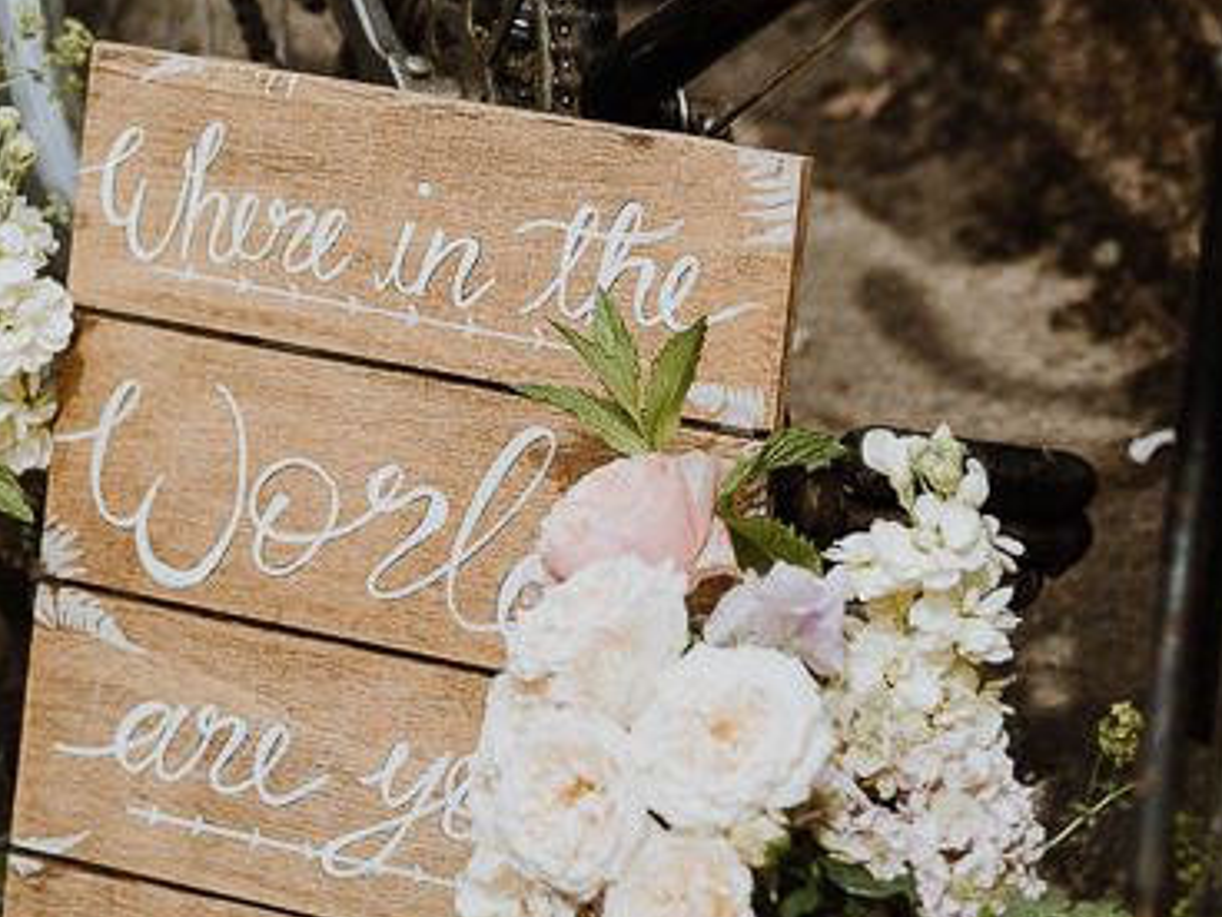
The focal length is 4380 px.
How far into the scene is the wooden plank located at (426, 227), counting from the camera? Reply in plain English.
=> The range from the camera to the wooden plank located at (426, 227) is 1.51 meters.
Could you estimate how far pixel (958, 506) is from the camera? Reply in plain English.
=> The camera sees pixel (958, 506) at a depth of 1.41 meters.
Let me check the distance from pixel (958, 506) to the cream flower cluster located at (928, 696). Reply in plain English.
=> Straight-line distance, pixel (958, 506) to the cream flower cluster located at (928, 696): 0.06 meters.
